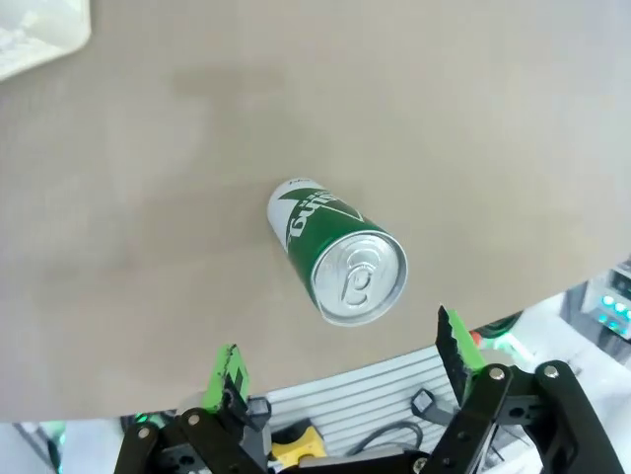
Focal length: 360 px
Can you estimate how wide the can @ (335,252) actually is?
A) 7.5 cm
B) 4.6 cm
B) 4.6 cm
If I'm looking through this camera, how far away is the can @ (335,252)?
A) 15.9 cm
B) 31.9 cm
A) 15.9 cm
